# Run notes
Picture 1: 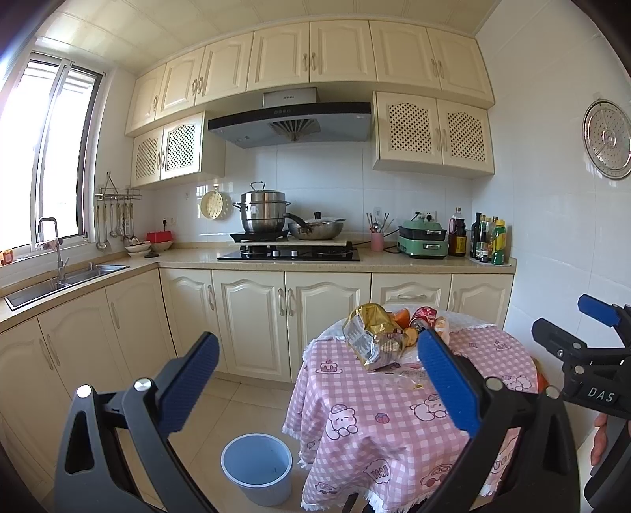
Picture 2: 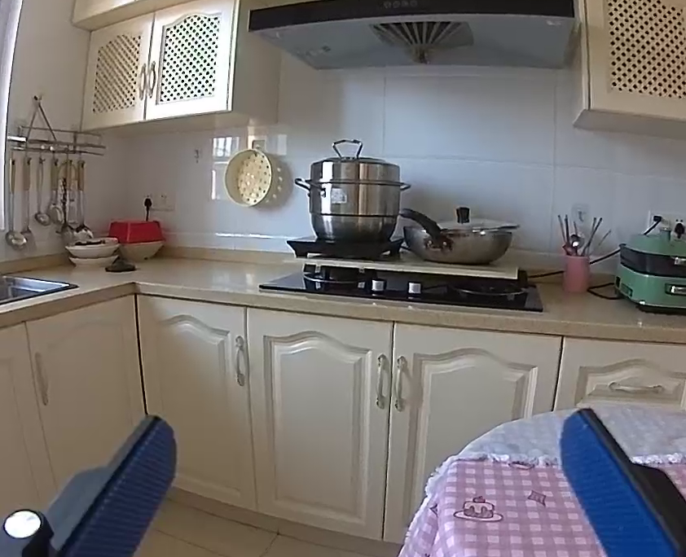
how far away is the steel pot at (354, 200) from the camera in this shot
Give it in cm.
144.8
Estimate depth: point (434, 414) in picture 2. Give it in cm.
120.8
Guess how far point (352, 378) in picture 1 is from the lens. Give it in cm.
44.3
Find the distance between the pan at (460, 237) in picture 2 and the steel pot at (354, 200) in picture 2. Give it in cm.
33.6
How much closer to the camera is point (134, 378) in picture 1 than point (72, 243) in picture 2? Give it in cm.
85.1
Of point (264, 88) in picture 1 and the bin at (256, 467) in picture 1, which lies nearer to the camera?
bin at (256, 467) in picture 1
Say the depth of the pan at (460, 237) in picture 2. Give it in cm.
129.5
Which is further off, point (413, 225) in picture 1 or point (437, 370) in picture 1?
point (413, 225) in picture 1
